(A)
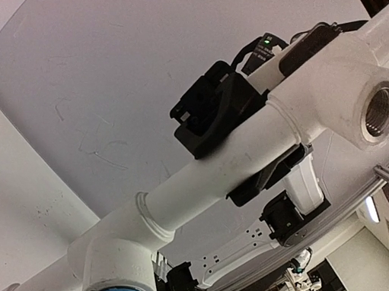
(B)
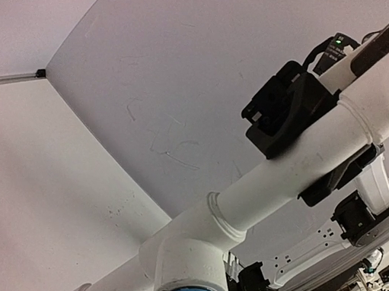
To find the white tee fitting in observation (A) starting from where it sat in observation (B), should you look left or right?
left

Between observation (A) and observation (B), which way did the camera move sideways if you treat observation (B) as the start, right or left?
right

